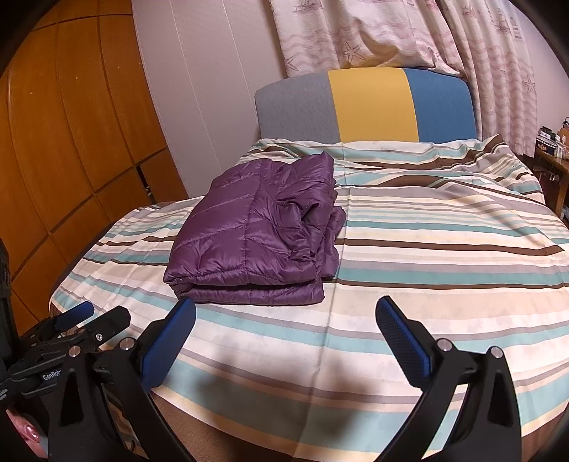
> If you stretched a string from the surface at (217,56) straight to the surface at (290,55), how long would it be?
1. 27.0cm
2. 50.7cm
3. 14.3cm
2
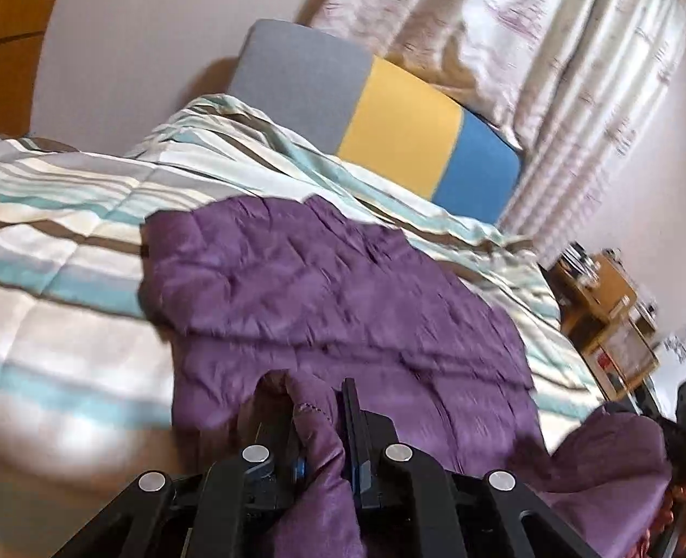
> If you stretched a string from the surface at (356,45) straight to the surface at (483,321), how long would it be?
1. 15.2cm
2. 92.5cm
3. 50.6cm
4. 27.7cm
2
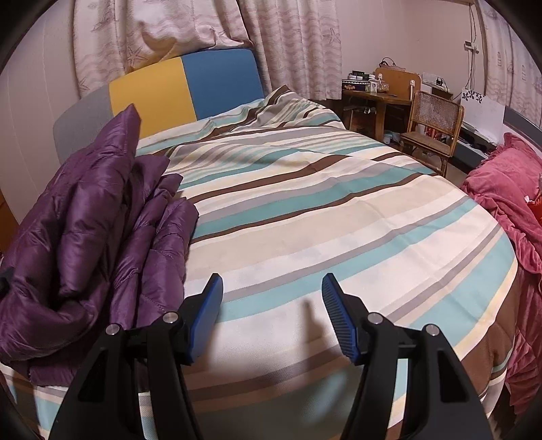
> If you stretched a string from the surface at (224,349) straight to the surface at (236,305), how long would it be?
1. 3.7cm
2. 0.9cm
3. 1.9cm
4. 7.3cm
1
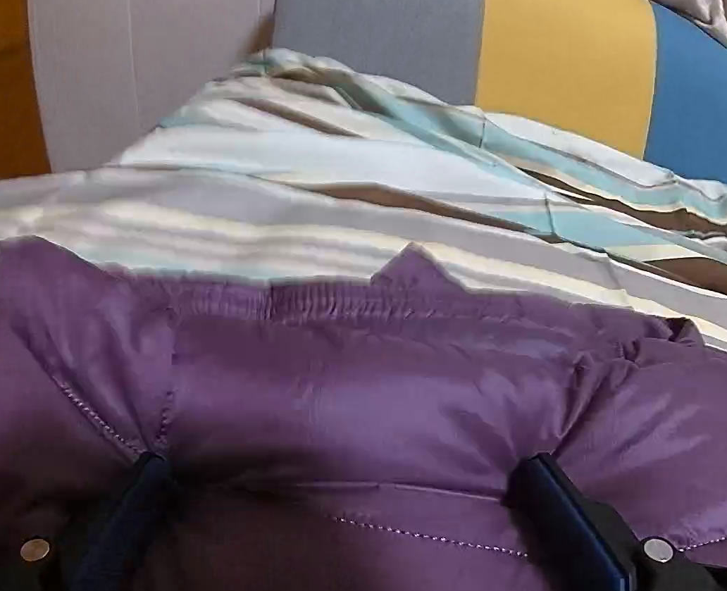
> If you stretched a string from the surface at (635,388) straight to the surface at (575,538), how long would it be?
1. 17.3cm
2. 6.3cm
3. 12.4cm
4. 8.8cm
2
